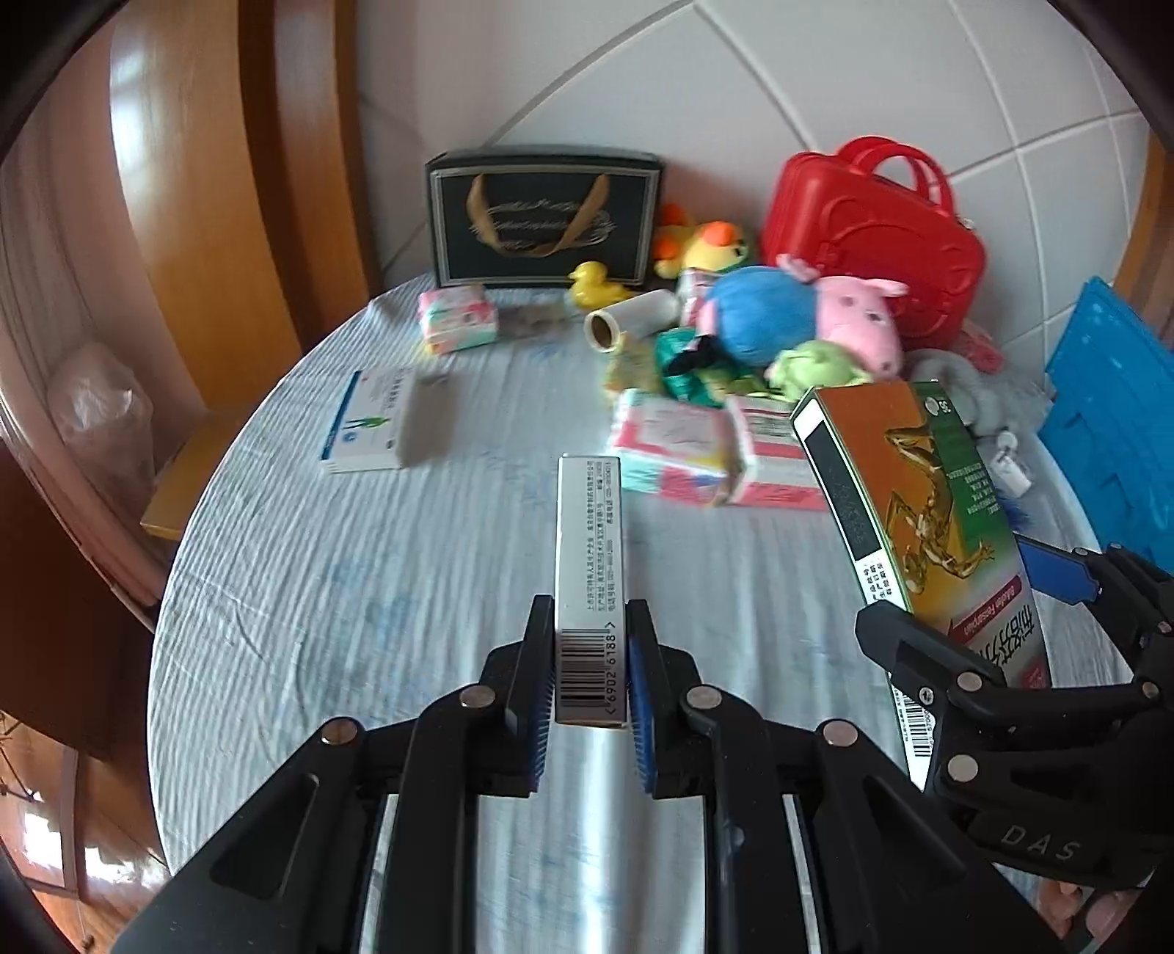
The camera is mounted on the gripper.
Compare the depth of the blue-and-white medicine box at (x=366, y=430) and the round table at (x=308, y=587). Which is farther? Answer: The blue-and-white medicine box, it's more distant.
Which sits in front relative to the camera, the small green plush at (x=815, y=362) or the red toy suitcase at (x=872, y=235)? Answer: Going with the small green plush.
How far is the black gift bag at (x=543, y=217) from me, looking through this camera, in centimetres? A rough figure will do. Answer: It's about 43 cm away.
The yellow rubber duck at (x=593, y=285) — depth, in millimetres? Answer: Roughly 498 mm.
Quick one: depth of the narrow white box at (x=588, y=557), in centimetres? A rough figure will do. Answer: Looks like 11 cm.
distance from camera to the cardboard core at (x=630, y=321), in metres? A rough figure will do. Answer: I'd estimate 0.44 m.
